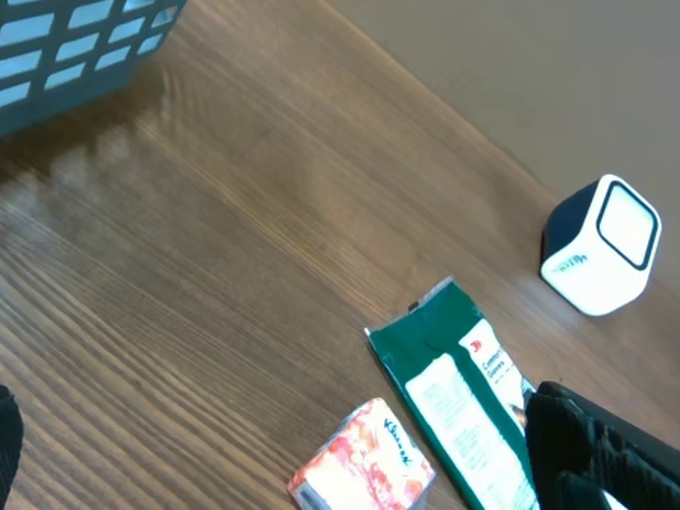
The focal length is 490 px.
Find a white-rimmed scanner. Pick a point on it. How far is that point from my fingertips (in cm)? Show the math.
Where the fingertips would meet: at (271, 412), depth ~ 9.5 cm
White-rimmed scanner: at (600, 239), depth ~ 48.4 cm
Forward = object depth - fingertip depth = 48.4 - 9.5 = 38.9 cm
Right of the fingertips ~ 32.1 cm
Down from the fingertips ~ -3.2 cm
Straight-line distance = sqrt(forward**2 + right**2 + down**2) = sqrt(38.9**2 + 32.1**2 + (-3.2)**2) = 50.5 cm
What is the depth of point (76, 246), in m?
0.277
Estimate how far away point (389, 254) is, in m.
0.411
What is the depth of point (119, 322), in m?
0.267
